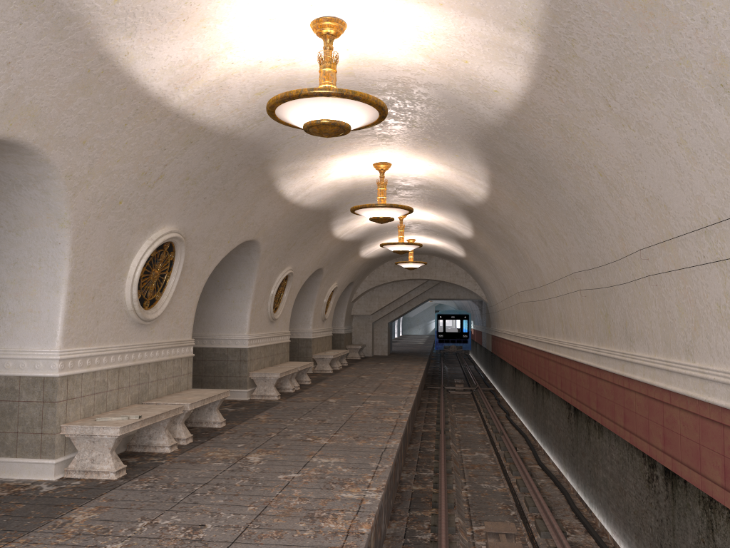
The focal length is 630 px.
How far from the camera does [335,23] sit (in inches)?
204

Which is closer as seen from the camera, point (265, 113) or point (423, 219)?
point (265, 113)

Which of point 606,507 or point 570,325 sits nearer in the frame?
point 606,507

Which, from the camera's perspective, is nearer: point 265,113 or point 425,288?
point 265,113

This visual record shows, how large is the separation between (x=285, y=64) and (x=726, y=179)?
12.9 ft

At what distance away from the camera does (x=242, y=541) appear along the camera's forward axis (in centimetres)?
440

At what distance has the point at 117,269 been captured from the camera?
693cm

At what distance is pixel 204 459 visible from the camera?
22.6ft

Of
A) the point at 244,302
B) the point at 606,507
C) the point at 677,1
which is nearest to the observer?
the point at 677,1

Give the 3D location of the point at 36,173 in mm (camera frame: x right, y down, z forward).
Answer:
(-2772, -846, 5338)

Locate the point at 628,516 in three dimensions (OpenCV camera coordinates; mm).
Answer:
(2883, 2649, 6918)

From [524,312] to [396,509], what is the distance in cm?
700

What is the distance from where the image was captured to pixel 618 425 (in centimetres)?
695

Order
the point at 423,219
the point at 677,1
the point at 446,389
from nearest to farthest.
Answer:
the point at 677,1 → the point at 423,219 → the point at 446,389

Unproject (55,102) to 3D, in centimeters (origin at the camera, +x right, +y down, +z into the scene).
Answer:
(-232, -129, 475)

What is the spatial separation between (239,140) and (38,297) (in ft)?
8.98

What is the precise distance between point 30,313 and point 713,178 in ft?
19.4

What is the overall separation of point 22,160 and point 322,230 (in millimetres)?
8714

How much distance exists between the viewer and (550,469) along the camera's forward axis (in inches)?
432

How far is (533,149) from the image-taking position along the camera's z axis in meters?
6.60

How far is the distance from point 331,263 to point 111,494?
12023 mm

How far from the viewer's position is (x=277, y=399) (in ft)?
39.3

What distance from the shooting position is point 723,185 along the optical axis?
12.3 feet
